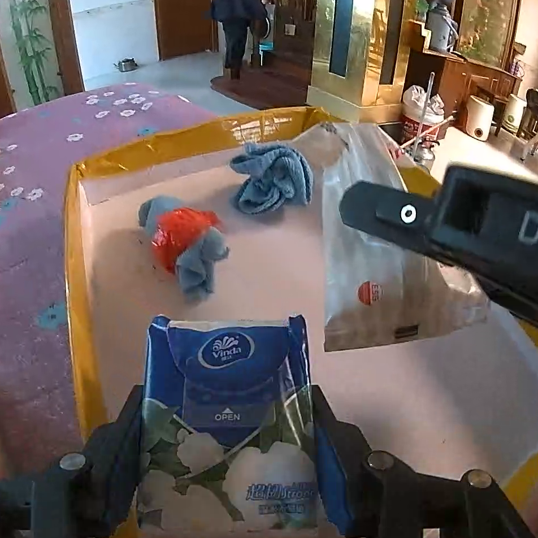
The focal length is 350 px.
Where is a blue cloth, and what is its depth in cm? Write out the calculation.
Position in the image: (273, 179)
Edges: (245, 180), (312, 173)
Apparent size = sqrt((312 - 245)**2 + (180 - 173)**2) = 67 px
Real size ~ 4.7 cm
Distance from the camera = focal length * real size / apparent size = 350 * 4.7 / 67 = 24.6 cm
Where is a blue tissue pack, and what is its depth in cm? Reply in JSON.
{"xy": [228, 419], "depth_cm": 9.6}
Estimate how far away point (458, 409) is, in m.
0.14
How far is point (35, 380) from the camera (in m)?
0.17
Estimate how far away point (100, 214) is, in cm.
25.9
